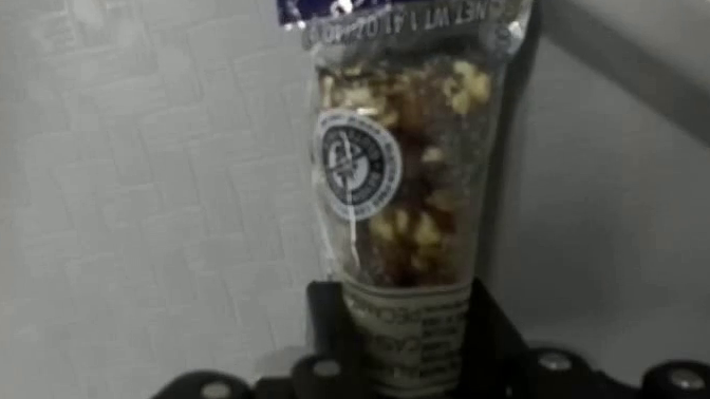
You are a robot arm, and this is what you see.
From where the camera is, is the wrapped nut bar at (410, 162) the more distant one compared to point (614, 64)?
=> no
From where the camera is, is point (542, 352) the more distant one compared to point (533, 279)?
=> no
From where the camera is, is point (683, 310) the more distant one compared to point (460, 239)?
=> yes
From where the camera is, is point (568, 86) the more distant one compared to point (422, 103)?
=> yes
Any idea how far point (422, 103) is from the wrapped nut bar at (410, 162)?
=> ~1.0 cm
Length of the straight line joining point (460, 239) and point (683, 310)?
=> ~6.7 cm
